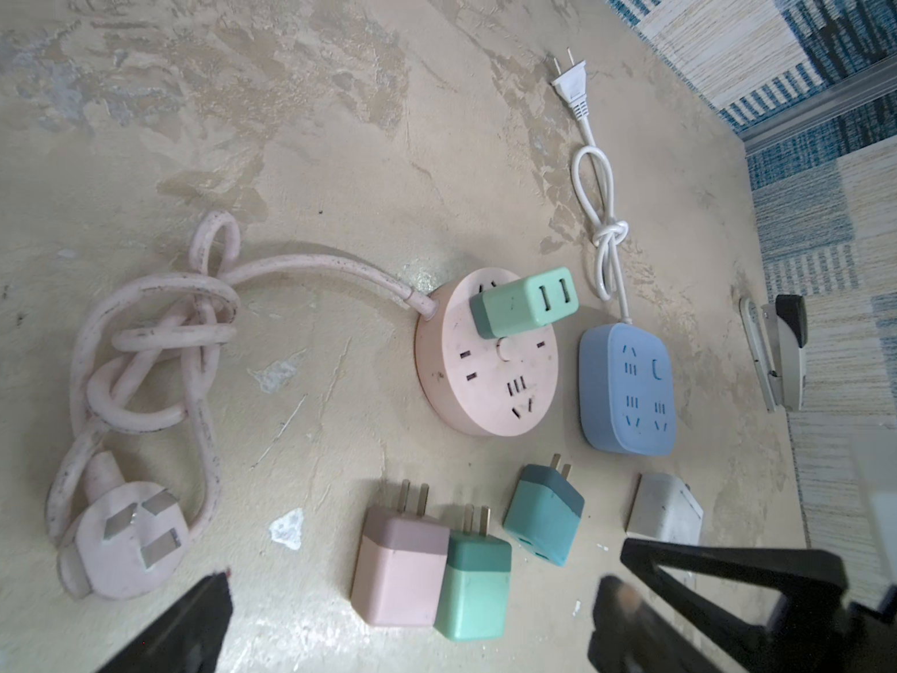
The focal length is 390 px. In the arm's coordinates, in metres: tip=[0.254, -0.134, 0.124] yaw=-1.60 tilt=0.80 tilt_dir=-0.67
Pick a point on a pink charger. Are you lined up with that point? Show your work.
Pink charger: pixel (402, 552)
Where the gripper would land if lowered straight down: (285, 475)
Error right in the image ≈ 0.050 m
Error up in the image ≈ -0.035 m
Image right, in the arm's axes = (cos(yaw), sin(yaw)) = (cos(-1.60), sin(-1.60)) = (-0.029, -1.000)
Image up, in the arm's axes = (-sin(yaw), cos(yaw)) = (1.000, -0.029)
Move = error right * image right + error up * image up = 0.050 * (-0.029, -1.000) + (-0.035) * (1.000, -0.029) = (-0.036, -0.049) m
Target = tip + move = (0.254, -0.134) + (-0.036, -0.049) = (0.218, -0.183) m
Length of the move = sqrt((-0.036)^2 + (-0.049)^2) = 0.061 m
Lined up (within 0.02 m)? 0.061 >= 0.02, so no
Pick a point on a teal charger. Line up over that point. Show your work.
Teal charger: pixel (547, 504)
Where the gripper would land if lowered straight down: (285, 475)
Error right in the image ≈ 0.159 m
Error up in the image ≈ -0.028 m
Image right, in the arm's axes = (cos(yaw), sin(yaw)) = (cos(-1.60), sin(-1.60)) = (-0.029, -1.000)
Image up, in the arm's axes = (-sin(yaw), cos(yaw)) = (1.000, -0.029)
Move = error right * image right + error up * image up = 0.159 * (-0.029, -1.000) + (-0.028) * (1.000, -0.029) = (-0.033, -0.158) m
Target = tip + move = (0.254, -0.134) + (-0.033, -0.158) = (0.221, -0.292) m
Length of the move = sqrt((-0.033)^2 + (-0.158)^2) = 0.161 m
Lined up before moving (within 0.02 m)? 0.161 >= 0.02, so no
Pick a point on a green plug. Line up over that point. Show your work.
Green plug: pixel (513, 308)
Where the gripper would land if lowered straight down: (285, 475)
Error right in the image ≈ 0.101 m
Error up in the image ≈ 0.080 m
Image right, in the arm's axes = (cos(yaw), sin(yaw)) = (cos(-1.60), sin(-1.60)) = (-0.029, -1.000)
Image up, in the arm's axes = (-sin(yaw), cos(yaw)) = (1.000, -0.029)
Move = error right * image right + error up * image up = 0.101 * (-0.029, -1.000) + 0.080 * (1.000, -0.029) = (0.077, -0.103) m
Target = tip + move = (0.254, -0.134) + (0.077, -0.103) = (0.331, -0.237) m
Length of the move = sqrt(0.077^2 + (-0.103)^2) = 0.129 m
Lined up before moving (within 0.02 m)? 0.129 >= 0.02, so no
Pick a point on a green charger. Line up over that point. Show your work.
Green charger: pixel (471, 616)
Where the gripper would land if lowered straight down: (285, 475)
Error right in the image ≈ 0.092 m
Error up in the image ≈ -0.072 m
Image right, in the arm's axes = (cos(yaw), sin(yaw)) = (cos(-1.60), sin(-1.60)) = (-0.029, -1.000)
Image up, in the arm's axes = (-sin(yaw), cos(yaw)) = (1.000, -0.029)
Move = error right * image right + error up * image up = 0.092 * (-0.029, -1.000) + (-0.072) * (1.000, -0.029) = (-0.075, -0.090) m
Target = tip + move = (0.254, -0.134) + (-0.075, -0.090) = (0.179, -0.224) m
Length of the move = sqrt((-0.075)^2 + (-0.090)^2) = 0.117 m
Lined up before moving (within 0.02 m)? 0.117 >= 0.02, so no
